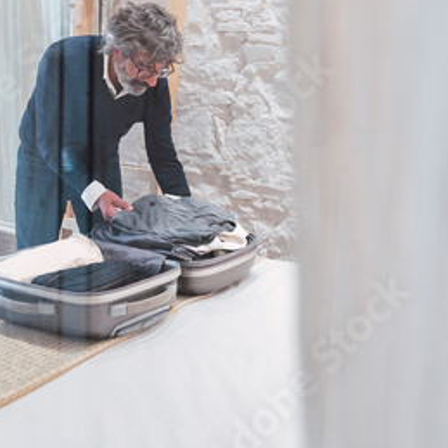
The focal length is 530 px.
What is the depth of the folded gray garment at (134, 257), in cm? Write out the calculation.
Edge pixels: (93, 241), (165, 264)
Physical size ~ 17.4 cm
Size in pixels = sqrt((165 - 93)**2 + (264 - 241)**2) = 76 px
Depth = focal length * physical size / size in pixels = 530 * 17.4 / 76 = 121.3 cm
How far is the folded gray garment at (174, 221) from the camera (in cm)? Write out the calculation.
Edge pixels: (96, 226), (236, 226)
Physical size ~ 36.5 cm
Size in pixels = 236 - 96 = 140 px
Depth = focal length * physical size / size in pixels = 530 * 36.5 / 140 = 138.2 cm
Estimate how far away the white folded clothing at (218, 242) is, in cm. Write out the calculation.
Edge pixels: (195, 253), (245, 229)
Physical size ~ 13.9 cm
Size in pixels = sqrt((245 - 195)**2 + (253 - 229)**2) = 55 px
Depth = focal length * physical size / size in pixels = 530 * 13.9 / 55 = 133.9 cm
